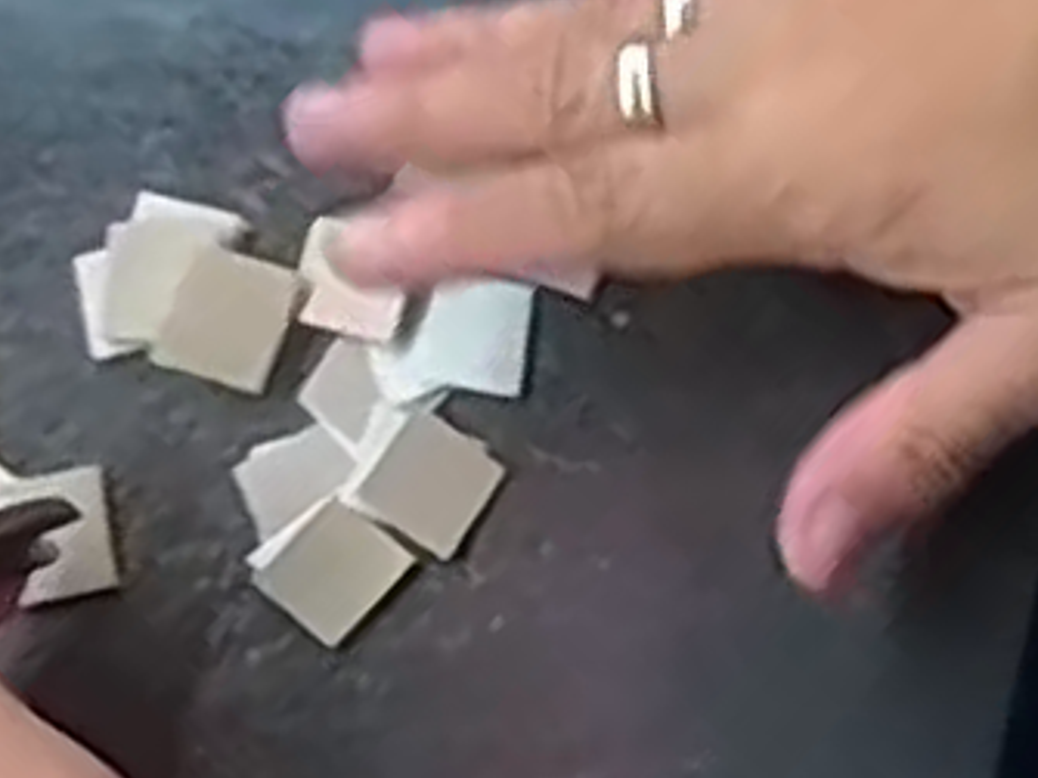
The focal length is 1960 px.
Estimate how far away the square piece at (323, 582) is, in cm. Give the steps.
Endpoints: (371, 520), (284, 614)
True size ≈ 2.2 cm
Apparent size = √((371 - 284)² + (614 - 520)²) = 128 px
Depth = focal length × true size / apparent size = 1960 × 2.2 / 128 = 33.7 cm
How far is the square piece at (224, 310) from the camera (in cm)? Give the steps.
Endpoints: (250, 255), (202, 381)
True size ≈ 2.4 cm
Apparent size = √((250 - 202)² + (381 - 255)²) = 135 px
Depth = focal length × true size / apparent size = 1960 × 2.4 / 135 = 34.8 cm
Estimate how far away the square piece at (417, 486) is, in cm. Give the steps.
Endpoints: (379, 447), (483, 516)
True size ≈ 2.1 cm
Apparent size = √((483 - 379)² + (516 - 447)²) = 125 px
Depth = focal length × true size / apparent size = 1960 × 2.1 / 125 = 32.9 cm
